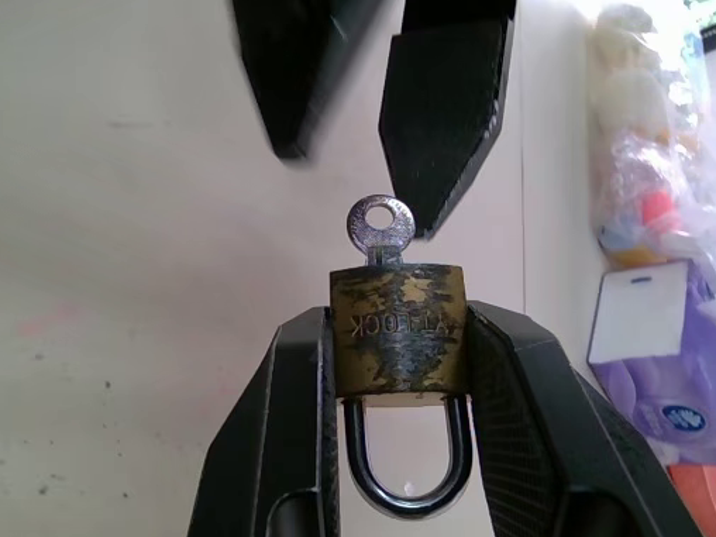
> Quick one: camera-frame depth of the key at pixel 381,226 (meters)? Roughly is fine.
The depth is 0.10 metres.
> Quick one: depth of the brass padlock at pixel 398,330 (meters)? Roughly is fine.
The depth is 0.09 metres.
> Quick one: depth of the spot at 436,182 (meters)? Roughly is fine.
The depth is 0.13 metres.
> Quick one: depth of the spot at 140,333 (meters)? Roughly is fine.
The depth is 0.15 metres.
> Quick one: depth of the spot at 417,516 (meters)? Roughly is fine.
The depth is 0.09 metres.
